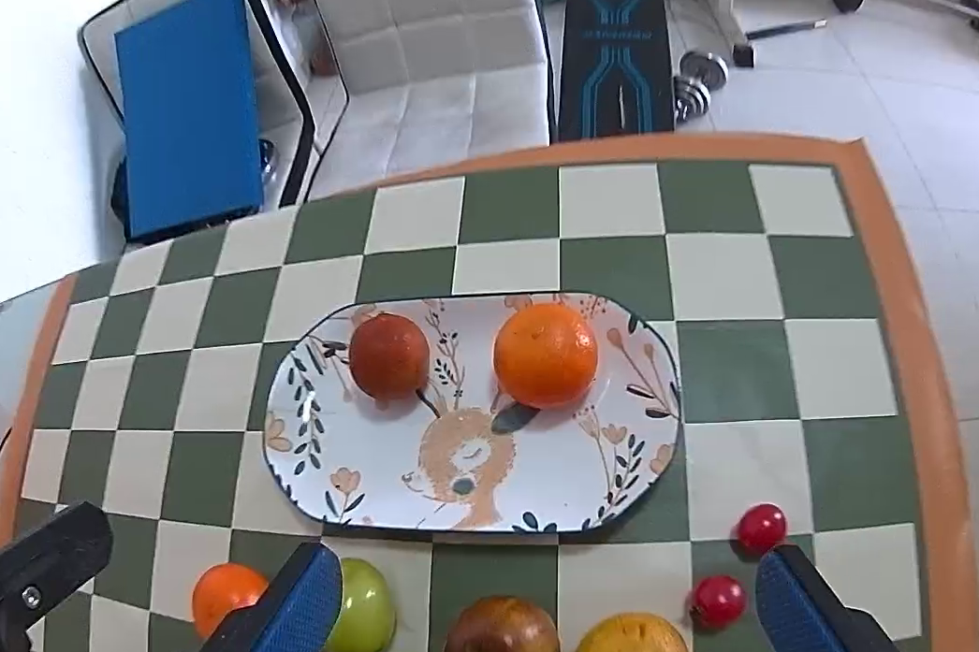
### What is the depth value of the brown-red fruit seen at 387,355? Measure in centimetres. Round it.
35 centimetres

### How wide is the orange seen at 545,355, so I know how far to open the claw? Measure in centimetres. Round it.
6 centimetres

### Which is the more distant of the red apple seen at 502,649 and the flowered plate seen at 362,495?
The flowered plate

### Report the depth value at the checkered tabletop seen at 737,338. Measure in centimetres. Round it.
38 centimetres

